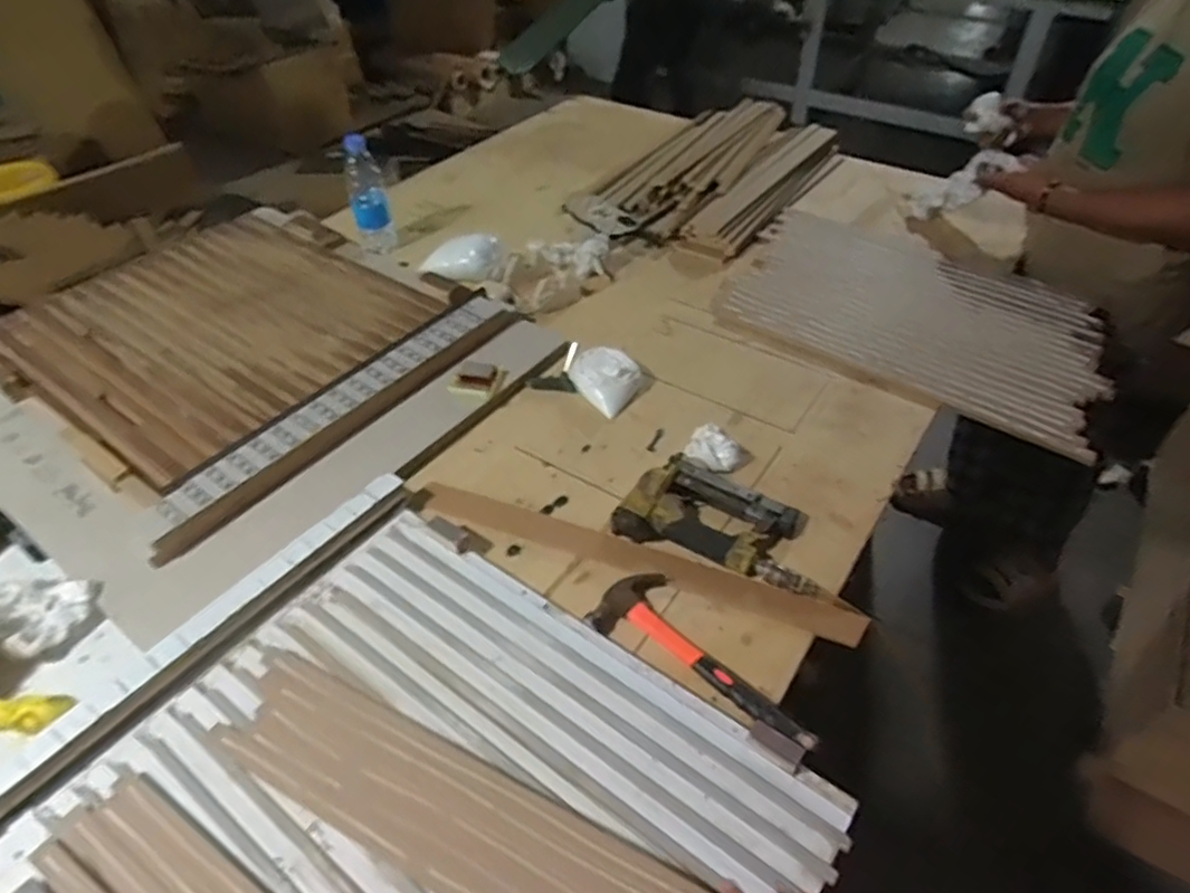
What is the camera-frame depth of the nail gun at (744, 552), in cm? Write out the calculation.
Opposite edges: (610, 525), (826, 595)
Actual size across the line of sight ≈ 27.8 cm
Apparent size = sqrt((826 - 610)^2 + (595 - 525)^2) = 227 px
Focal length ≈ 720 px
Depth = focal length * actual size / apparent size = 720 * 27.8 / 227 = 88.2 cm
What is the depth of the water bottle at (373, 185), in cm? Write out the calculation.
Opposite edges: (351, 133), (381, 252)
Actual size across the line of sight ≈ 22.6 cm
Apparent size = sqrt((381 - 351)^2 + (252 - 133)^2) = 123 px
Depth = focal length * actual size / apparent size = 720 * 22.6 / 123 = 132.3 cm
